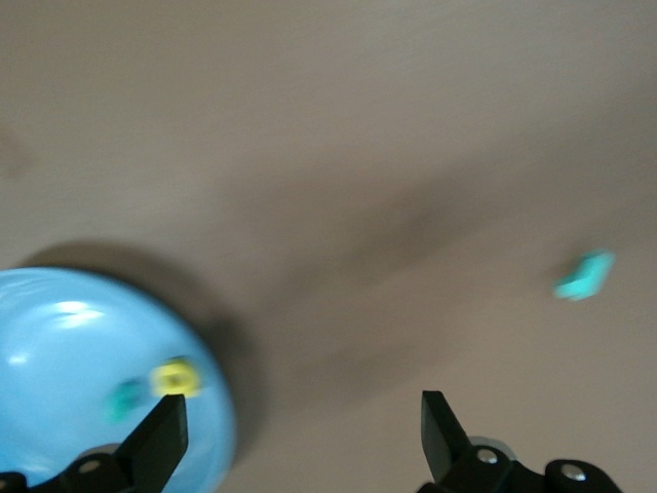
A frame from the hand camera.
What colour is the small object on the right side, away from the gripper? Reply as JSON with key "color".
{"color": "turquoise"}
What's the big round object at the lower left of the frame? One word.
Plate
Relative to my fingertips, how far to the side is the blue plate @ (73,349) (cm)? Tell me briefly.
About 15.9cm to the left, I think.
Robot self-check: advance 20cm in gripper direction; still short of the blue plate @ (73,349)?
nope
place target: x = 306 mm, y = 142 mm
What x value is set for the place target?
306 mm
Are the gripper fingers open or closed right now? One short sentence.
The gripper fingers are open.
